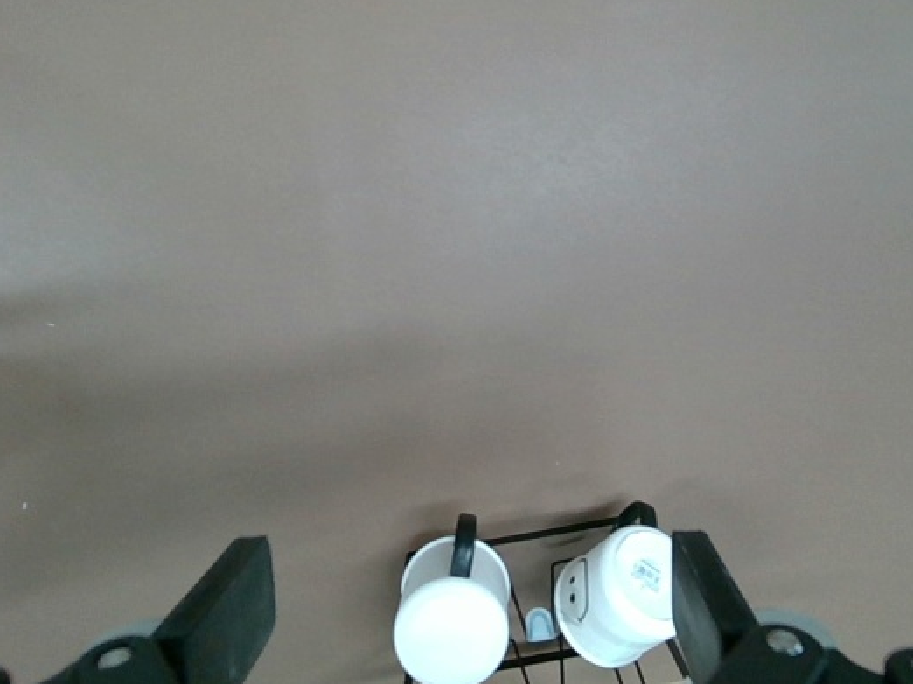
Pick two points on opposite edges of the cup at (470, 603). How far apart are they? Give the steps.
Actual span ≈ 8.4 cm
Opposite edges: (402, 601), (507, 605)
Span in pixels = √((507 − 402)² + (605 − 601)²) = 105 px
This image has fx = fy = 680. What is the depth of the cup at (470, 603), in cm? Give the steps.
Distance from the camera = focal length × actual span ÷ span in pixels = 680 × 8.4 ÷ 105 = 54.4 cm
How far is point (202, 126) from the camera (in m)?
0.60
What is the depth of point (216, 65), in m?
0.60
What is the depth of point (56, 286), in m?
0.61
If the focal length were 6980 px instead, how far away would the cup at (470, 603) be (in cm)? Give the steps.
Distance from the camera = focal length × actual span ÷ span in pixels = 6980 × 8.4 ÷ 105 = 558.4 cm
